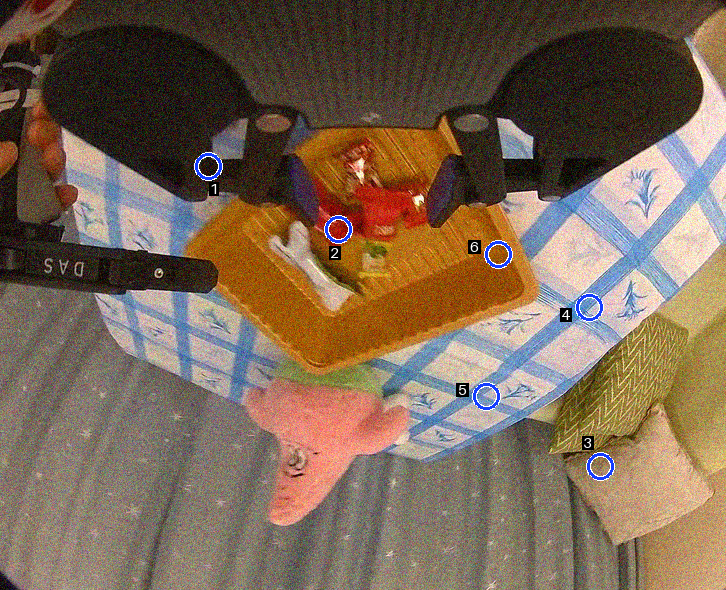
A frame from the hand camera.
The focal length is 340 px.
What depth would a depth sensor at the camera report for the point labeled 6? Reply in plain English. It's roughly 30.6 cm from the lens.
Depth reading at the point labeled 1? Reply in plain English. Its depth is about 8.1 cm.
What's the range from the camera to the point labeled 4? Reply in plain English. Depth: 35.1 cm.
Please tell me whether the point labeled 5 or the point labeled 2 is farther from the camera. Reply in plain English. My answer is the point labeled 5.
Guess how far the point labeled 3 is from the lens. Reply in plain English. Looks like 80.8 cm.
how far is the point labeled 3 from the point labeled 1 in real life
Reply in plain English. It comes to 120.7 cm.
